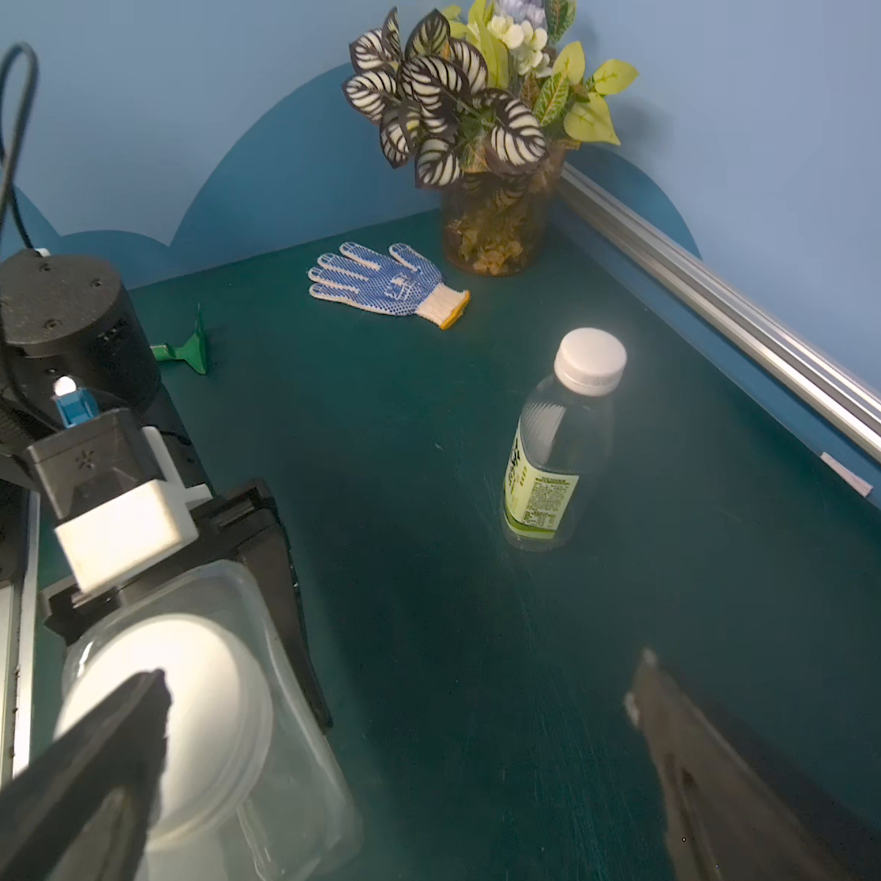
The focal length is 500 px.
### In the photo, does the white cap at x=590, y=360 appear to the left of the hand? Write 1 for yes and 0 for no.
0

### In image terms, is the slim bottle at x=560, y=456 left of the end effector? Write 1 for yes and 0 for no.
0

